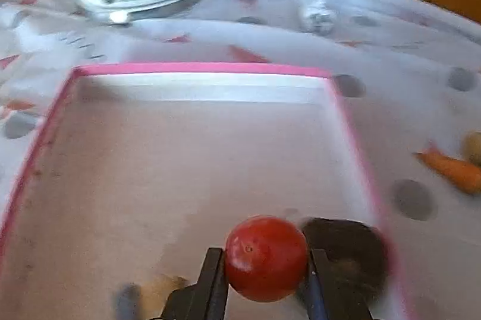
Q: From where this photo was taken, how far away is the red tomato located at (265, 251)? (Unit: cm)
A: Estimated at 10.9cm.
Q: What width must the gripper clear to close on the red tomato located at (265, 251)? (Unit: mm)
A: About 25mm.
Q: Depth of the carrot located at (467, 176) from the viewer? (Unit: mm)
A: Close to 228mm.
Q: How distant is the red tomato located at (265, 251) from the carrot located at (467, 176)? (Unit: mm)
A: 186mm
